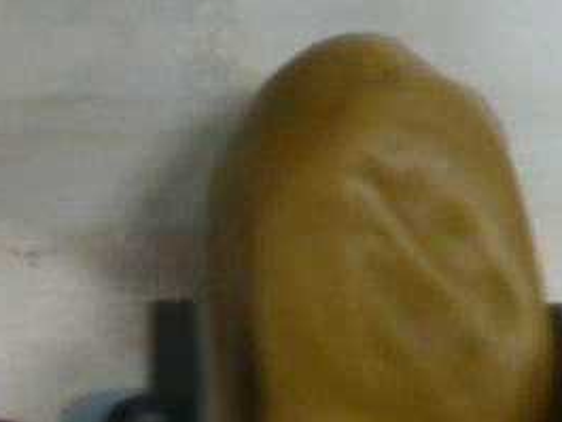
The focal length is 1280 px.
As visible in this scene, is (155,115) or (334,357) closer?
(334,357)

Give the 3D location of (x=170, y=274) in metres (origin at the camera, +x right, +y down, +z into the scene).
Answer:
(-0.020, 0.012, 0.234)

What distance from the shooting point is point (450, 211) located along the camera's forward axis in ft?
0.56

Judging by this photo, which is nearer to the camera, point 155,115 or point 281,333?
point 281,333

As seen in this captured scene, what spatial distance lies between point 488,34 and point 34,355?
10.3 cm

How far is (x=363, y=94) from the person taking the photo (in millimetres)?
177

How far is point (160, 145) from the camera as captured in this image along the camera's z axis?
0.766 feet

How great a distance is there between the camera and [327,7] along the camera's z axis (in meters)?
0.24

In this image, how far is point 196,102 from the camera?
0.770 feet

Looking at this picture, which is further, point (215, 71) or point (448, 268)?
point (215, 71)

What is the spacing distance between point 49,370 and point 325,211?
0.08 meters

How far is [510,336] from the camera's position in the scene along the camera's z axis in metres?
0.17

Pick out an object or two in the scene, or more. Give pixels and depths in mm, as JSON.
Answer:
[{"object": "pale board", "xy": [11, 94], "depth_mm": 228}, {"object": "potato", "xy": [395, 285], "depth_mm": 167}]

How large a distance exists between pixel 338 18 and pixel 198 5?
1.03 inches

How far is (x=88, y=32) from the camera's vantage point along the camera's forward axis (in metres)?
0.23

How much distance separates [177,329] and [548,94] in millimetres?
107

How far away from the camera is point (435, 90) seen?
0.18m

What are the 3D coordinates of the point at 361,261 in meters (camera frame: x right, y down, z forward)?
(0.010, 0.006, 0.166)
